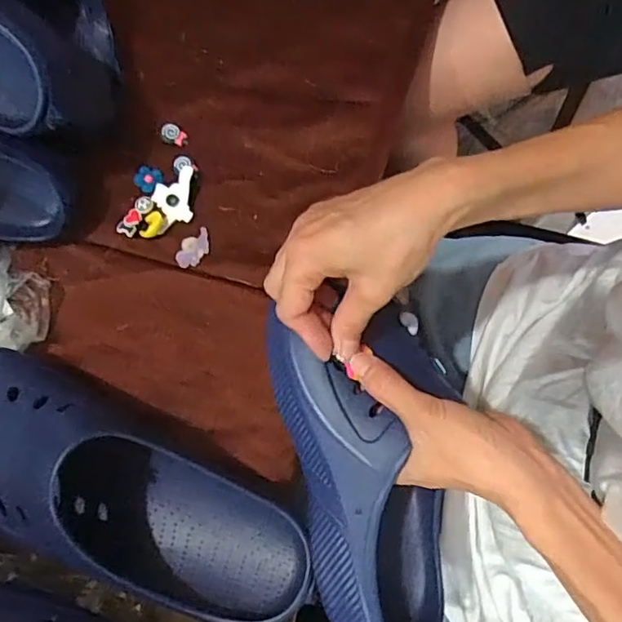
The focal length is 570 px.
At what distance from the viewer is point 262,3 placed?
0.561 metres

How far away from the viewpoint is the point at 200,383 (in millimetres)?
457

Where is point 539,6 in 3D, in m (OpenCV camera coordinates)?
(0.237, -0.316, 0.585)

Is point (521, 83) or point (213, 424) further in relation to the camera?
point (521, 83)

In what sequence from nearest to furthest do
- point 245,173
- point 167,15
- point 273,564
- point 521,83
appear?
point 273,564 → point 245,173 → point 167,15 → point 521,83

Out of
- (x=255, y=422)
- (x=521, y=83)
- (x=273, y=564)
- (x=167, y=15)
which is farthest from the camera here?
(x=521, y=83)

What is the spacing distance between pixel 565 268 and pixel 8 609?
1.760 ft

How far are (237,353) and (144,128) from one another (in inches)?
9.02

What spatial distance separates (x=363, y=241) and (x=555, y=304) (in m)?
0.301

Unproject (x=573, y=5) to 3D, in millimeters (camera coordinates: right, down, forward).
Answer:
(269, -313, 579)

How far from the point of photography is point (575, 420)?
407mm

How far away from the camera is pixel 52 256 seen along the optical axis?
1.639 ft

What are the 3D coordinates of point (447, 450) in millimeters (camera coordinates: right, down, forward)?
(78, 80, 322)

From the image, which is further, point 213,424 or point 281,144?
point 281,144

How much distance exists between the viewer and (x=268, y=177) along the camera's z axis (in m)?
0.502

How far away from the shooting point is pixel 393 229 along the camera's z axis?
0.303 meters

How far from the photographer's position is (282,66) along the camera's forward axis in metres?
0.541

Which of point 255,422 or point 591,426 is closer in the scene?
point 591,426

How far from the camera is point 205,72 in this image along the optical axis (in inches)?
21.30

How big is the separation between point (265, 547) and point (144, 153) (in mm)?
352

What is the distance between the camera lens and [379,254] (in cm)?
30.7

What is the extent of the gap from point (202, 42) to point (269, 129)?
5.03 inches

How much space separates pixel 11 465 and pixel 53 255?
0.628 feet
